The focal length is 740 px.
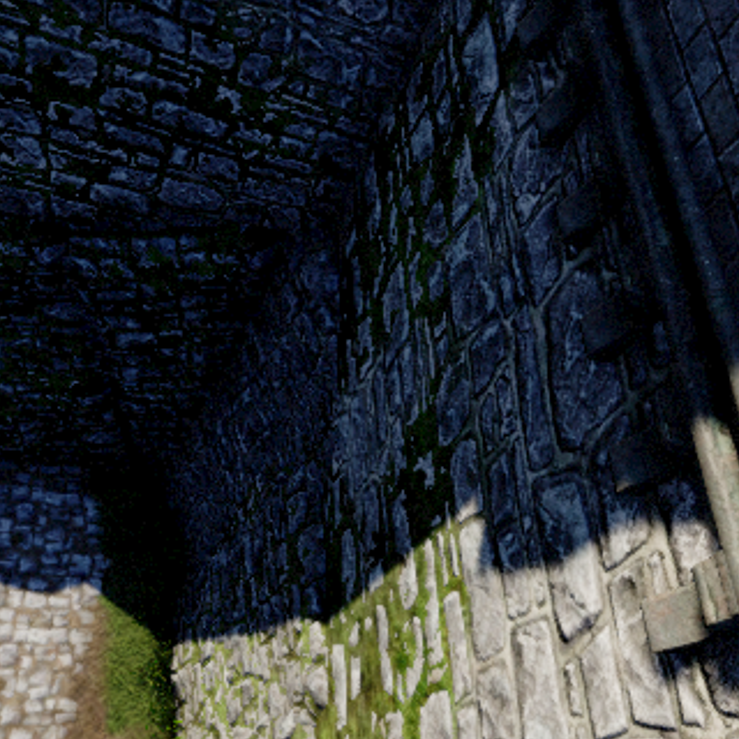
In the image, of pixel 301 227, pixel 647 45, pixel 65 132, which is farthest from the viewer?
pixel 301 227

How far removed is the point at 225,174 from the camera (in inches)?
445

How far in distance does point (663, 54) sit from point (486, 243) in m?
2.85

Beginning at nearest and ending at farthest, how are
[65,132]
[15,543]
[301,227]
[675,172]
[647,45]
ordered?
[675,172] < [647,45] < [65,132] < [301,227] < [15,543]

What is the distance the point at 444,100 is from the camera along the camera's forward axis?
28.3ft

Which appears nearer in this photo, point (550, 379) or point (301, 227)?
point (550, 379)

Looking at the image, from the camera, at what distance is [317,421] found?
1111 cm

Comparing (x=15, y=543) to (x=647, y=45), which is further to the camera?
(x=15, y=543)

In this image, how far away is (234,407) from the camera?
1329 cm

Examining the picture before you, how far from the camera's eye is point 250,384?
1296cm

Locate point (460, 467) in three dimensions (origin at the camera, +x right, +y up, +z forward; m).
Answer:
(0.86, -0.95, 6.81)

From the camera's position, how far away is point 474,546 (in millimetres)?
6303

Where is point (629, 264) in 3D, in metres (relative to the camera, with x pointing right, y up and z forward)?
(1.55, 0.59, 4.50)

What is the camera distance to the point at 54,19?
9.44 m

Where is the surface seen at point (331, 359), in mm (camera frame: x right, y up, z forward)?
(-520, 59, 10983)

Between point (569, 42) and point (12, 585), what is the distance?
1296 centimetres

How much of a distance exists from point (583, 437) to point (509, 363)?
4.30 feet

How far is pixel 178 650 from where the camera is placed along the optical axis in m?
13.5

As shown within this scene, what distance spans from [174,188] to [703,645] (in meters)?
9.79

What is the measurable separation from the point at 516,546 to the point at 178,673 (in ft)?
32.3

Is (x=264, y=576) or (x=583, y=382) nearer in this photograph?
(x=583, y=382)

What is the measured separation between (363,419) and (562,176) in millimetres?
4329

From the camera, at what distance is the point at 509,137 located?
23.1 ft
